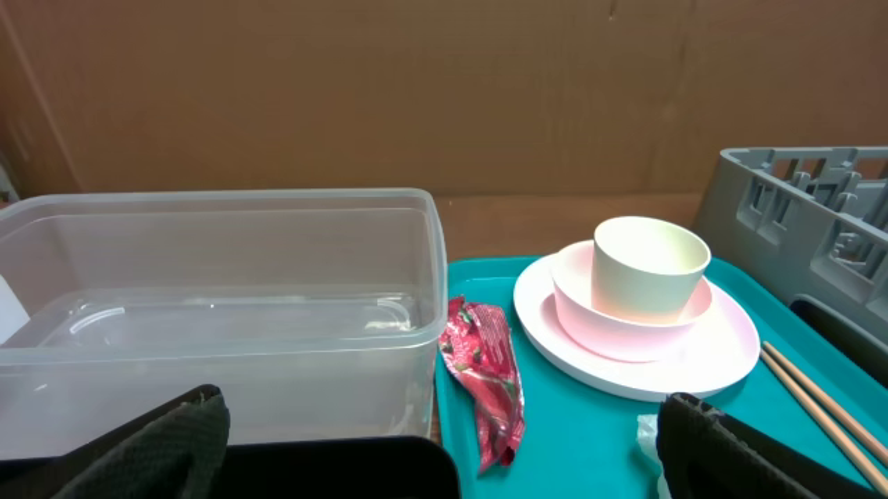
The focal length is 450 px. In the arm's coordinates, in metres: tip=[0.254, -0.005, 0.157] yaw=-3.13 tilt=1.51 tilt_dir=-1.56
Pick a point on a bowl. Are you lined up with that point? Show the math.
Bowl: at (625, 338)
Spot straight below the gripper: below the image
Offset right in the image: about 0.128 m
Offset up in the image: about 0.174 m
Image right, in the arm's axes = (cos(yaw), sin(yaw)) = (cos(-3.13), sin(-3.13)) = (-1.000, -0.012)
Image up, in the arm's axes = (-sin(yaw), cos(yaw)) = (0.012, -1.000)
Move = offset right * image right + offset up * image up = 0.128 * (-1.000, -0.012) + 0.174 * (0.012, -1.000) = (-0.126, -0.176) m
Goal = tip + move = (0.254, -0.005) + (-0.126, -0.176) = (0.128, -0.181) m
Distance to move = sqrt((-0.126)^2 + (-0.176)^2) = 0.216 m
Lined up (within 0.02 m)? 0.216 >= 0.02, so no
